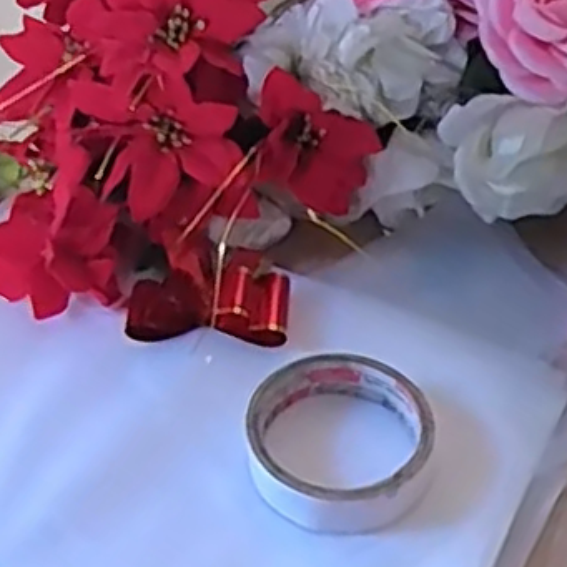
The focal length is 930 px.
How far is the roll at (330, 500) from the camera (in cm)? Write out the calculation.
Edge pixels: (245, 443), (435, 443)
Physical size ≈ 8.9 cm
Size in the image = 435 − 245 = 190 px
Distance from the camera = focal length × physical size ÷ size in the image = 930 × 8.9 ÷ 190 = 43.6 cm
